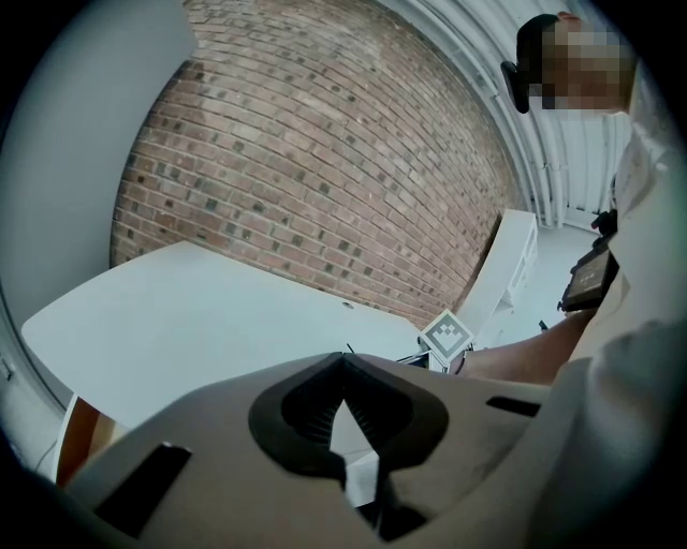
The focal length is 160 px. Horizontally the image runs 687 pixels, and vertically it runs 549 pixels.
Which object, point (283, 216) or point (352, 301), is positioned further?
point (352, 301)

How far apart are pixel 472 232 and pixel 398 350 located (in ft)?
3.502

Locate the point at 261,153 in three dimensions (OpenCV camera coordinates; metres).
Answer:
(-0.293, -0.451, 0.484)

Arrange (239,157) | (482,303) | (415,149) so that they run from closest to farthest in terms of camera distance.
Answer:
1. (239,157)
2. (415,149)
3. (482,303)

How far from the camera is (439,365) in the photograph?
0.207 meters

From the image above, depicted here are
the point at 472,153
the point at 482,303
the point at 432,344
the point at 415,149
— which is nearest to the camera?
the point at 432,344

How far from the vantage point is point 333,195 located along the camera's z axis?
0.628 m

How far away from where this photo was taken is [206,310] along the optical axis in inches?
11.49

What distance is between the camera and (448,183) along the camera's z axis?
2.560 feet

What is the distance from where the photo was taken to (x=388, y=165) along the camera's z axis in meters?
0.645

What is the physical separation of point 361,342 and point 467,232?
110.0cm

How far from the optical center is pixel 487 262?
104.5 centimetres

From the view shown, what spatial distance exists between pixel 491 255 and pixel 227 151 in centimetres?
176.5

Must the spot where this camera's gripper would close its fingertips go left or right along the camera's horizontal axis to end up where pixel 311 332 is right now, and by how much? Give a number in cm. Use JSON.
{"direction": "left", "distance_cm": 8.6}

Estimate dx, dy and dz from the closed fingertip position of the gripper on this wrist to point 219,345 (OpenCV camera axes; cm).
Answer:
(-22.5, 7.3, 12.8)

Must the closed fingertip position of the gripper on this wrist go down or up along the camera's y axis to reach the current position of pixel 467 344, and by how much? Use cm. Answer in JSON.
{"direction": "down", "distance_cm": 5.2}

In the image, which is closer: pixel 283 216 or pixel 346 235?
pixel 283 216

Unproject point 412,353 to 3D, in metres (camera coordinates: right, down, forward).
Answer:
(0.281, 0.306, 0.568)

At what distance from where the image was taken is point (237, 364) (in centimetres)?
22.8

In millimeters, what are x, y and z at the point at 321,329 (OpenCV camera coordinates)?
(-56, 160, 460)

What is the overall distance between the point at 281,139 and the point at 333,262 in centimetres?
54.7

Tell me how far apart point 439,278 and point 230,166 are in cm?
129.2

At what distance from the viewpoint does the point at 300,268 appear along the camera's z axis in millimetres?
694

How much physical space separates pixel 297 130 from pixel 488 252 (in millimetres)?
1685

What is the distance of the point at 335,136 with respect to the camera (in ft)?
1.765

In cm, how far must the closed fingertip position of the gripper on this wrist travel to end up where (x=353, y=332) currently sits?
44.4

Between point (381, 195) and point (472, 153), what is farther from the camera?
point (472, 153)
